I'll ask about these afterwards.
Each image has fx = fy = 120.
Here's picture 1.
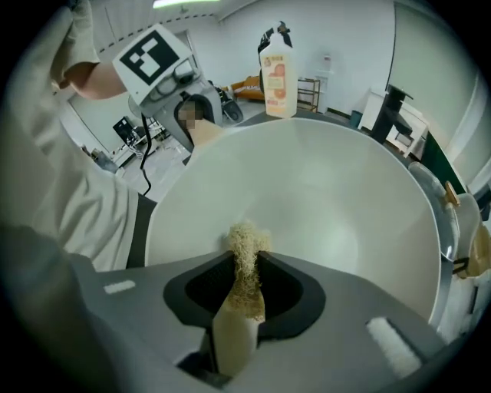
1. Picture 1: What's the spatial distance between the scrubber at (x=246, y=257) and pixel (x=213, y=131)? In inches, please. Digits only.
6.5
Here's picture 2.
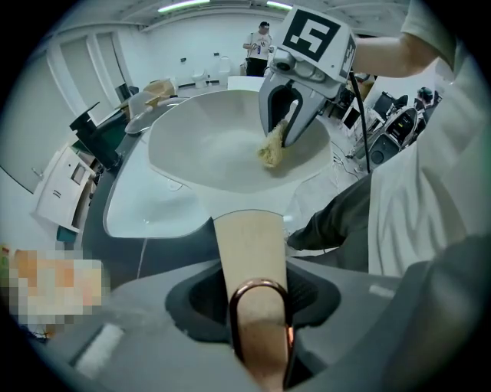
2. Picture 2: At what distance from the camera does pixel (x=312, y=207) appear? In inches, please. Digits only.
39.9
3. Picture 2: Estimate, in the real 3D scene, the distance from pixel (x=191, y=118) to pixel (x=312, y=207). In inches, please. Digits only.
43.8
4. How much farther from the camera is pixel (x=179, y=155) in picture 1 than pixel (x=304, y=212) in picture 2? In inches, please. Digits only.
36.1
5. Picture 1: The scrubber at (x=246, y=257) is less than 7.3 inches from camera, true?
Yes
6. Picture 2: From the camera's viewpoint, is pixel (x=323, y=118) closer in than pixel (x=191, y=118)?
No
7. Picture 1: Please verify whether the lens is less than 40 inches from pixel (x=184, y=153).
No
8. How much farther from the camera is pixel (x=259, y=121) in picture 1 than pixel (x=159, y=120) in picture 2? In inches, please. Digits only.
7.9
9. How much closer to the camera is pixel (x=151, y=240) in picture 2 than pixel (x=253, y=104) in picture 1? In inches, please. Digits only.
95.1
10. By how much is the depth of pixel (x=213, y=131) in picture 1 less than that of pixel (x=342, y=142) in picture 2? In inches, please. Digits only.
56.2
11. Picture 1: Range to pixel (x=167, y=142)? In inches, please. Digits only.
89.4
